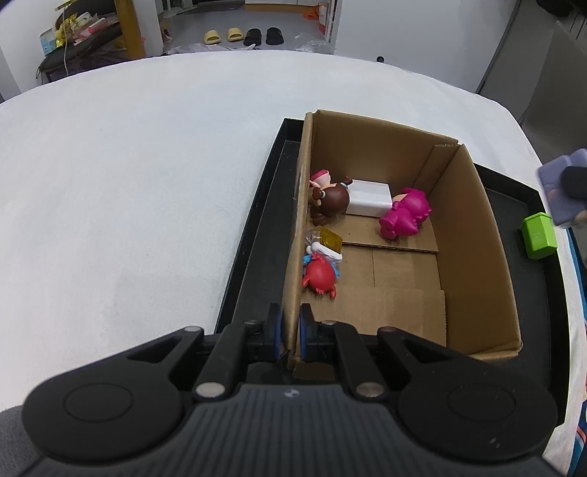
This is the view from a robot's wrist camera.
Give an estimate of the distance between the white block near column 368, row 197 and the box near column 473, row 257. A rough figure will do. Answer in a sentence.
A straight line from the white block near column 368, row 197 to the box near column 473, row 257 would be 4in long.
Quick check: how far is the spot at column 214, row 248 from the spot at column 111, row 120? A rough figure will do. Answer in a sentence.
The estimated distance from the spot at column 111, row 120 to the spot at column 214, row 248 is 13in.
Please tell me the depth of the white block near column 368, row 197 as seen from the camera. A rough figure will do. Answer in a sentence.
The depth of the white block near column 368, row 197 is 10in.
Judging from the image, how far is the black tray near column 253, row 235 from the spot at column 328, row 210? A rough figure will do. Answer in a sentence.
The black tray near column 253, row 235 and the spot at column 328, row 210 are 3in apart.
